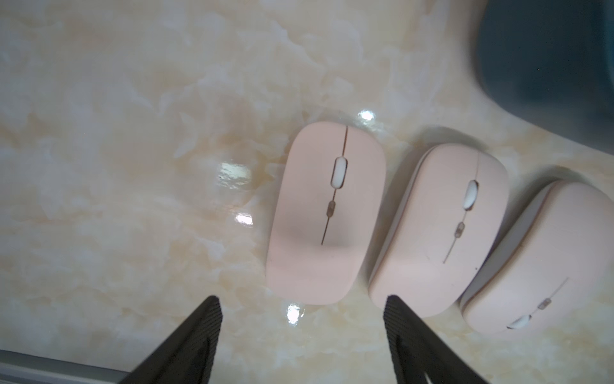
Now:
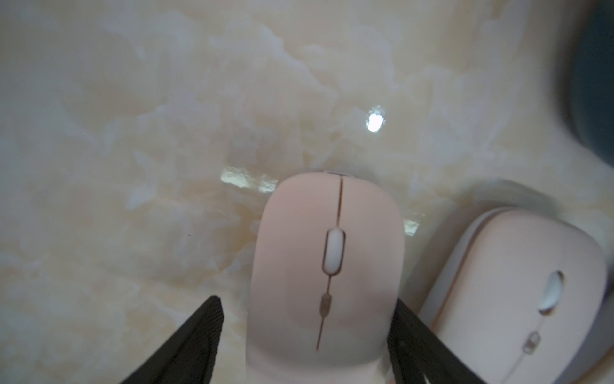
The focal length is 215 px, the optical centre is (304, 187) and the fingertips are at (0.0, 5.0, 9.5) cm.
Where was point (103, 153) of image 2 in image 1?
[157, 115]
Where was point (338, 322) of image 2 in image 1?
[339, 219]
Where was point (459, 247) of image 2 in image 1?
[412, 173]
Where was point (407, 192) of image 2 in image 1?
[377, 138]
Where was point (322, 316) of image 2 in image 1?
[328, 217]
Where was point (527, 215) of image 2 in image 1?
[454, 145]
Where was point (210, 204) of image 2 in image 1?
[236, 152]
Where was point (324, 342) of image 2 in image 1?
[328, 234]
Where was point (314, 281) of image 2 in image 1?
[324, 193]
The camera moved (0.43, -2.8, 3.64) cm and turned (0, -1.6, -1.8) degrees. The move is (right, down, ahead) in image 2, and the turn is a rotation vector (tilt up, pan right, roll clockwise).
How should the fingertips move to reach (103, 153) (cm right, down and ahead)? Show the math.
Same point in image 1: (157, 115)
Lens distortion: small
Corrected for the turn = (157, 115) rotated by (0, 1.6, 1.8) degrees = (168, 112)
Parallax in x = 168 - 103 = 65 px
Pixels from centre = 168 - 304 = -136 px
Depth = (focal length * move right - pixels from centre * move ahead) / parallax = (215 * 0.43 - (-136) * 3.64) / 65 = (92.45 - (-495.04)) / 65 = 587.49 / 65 = 9.0 cm
Right of the camera = (x - centre x) * depth / focal length = (103 - 304) * 9.0 / 215 = -8.4 cm
Down from the camera = (y - centre y) * depth / focal length = (153 - 187) * 9.0 / 215 = -1.4 cm
Offset = (right, down, depth) - fingertips = (-8.4, -1.4, 9.0) - (0.0, 5.0, 9.5) = (-8.4, -6.4, -0.5) cm
Between the fingers? no
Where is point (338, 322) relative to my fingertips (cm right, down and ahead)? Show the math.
Same point in image 1: (339, 219)
Lens distortion: small
Corrected for the turn = (339, 219) rotated by (0, 1.6, 1.8) degrees = (344, 220)
Parallax in y = 220 - 322 = -102 px
Pixels from centre = 220 - 187 = 33 px
Depth = (focal length * move down - pixels from centre * move ahead) / parallax = (215 * (-2.8) - 33 * 3.64) / (-102) = (-602 - 120.12) / (-102) = -722.12 / (-102) = 7.1 cm
Right of the camera ~ 1.1 cm
Down from the camera ~ 4.2 cm
Offset = (right, down, depth) - fingertips = (1.1, 4.2, 7.1) - (0.0, 5.0, 9.5) = (1.1, -0.8, -2.4) cm
Between the fingers? no
